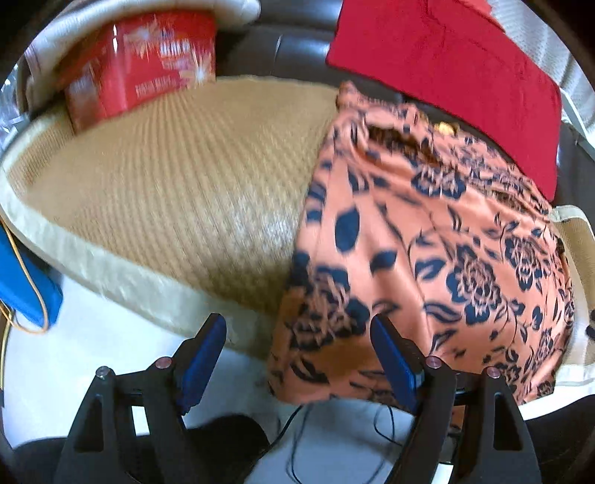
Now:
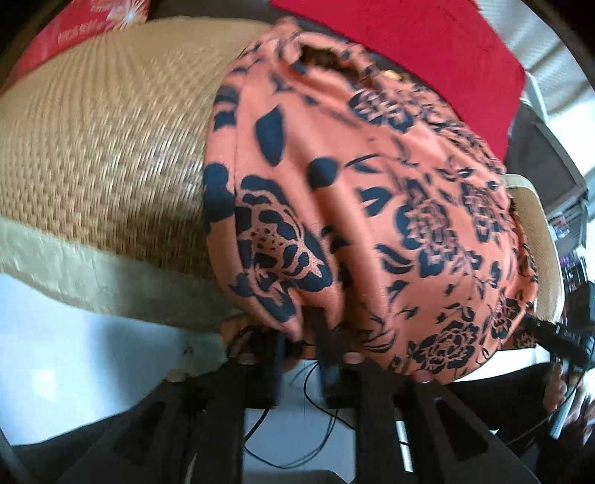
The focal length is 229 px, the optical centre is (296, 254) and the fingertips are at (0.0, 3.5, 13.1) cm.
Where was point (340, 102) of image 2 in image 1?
[405, 181]
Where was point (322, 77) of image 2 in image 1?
[391, 159]
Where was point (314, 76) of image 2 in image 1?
[384, 160]
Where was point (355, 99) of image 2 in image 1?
[418, 176]
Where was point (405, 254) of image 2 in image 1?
[455, 308]
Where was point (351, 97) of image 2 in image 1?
[415, 176]
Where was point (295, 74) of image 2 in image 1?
[368, 160]
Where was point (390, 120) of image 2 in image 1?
[446, 191]
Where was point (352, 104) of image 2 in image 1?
[415, 181]
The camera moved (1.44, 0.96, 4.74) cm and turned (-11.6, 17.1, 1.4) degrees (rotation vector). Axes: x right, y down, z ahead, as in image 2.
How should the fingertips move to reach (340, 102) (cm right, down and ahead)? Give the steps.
Match in image 1: (405, 181)
Lens distortion: too large to triangulate
Depth ≈ 13.3 cm
Right of the camera ≈ 3.1 cm
Down from the camera ≈ -10.6 cm
From the fingertips = (right, down, depth) - fingertips = (3.1, -10.6, 13.3) - (0.0, 3.5, 13.1) = (3.1, -14.1, 0.2) cm
Between the fingers? no
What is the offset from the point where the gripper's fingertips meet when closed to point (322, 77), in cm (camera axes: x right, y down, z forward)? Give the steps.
Match in image 1: (391, 159)
Lens distortion: too large to triangulate
Depth ≈ 12.2 cm
Right of the camera ≈ 1.9 cm
Down from the camera ≈ -12.2 cm
From the fingertips = (right, down, depth) - fingertips = (1.9, -12.2, 12.2) - (0.0, 3.5, 13.1) = (1.9, -15.7, -0.9) cm
Between the fingers? no
